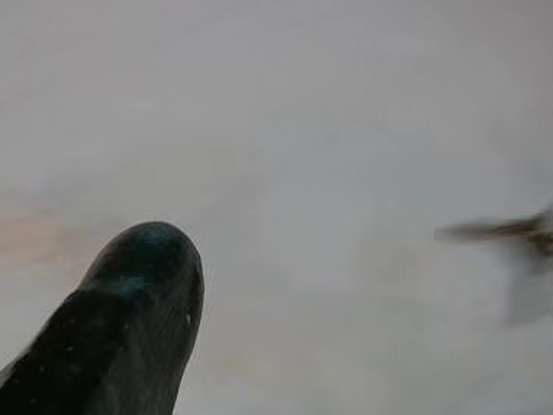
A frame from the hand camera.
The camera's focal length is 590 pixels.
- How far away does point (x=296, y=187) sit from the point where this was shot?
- approximately 251 mm
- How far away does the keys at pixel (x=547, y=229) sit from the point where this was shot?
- approximately 245 mm
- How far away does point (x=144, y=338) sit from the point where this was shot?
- approximately 77 mm
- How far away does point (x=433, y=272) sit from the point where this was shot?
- approximately 222 mm
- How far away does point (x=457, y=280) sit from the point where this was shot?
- approximately 220 mm
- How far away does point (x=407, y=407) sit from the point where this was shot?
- approximately 177 mm
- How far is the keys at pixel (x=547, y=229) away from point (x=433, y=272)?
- approximately 64 mm
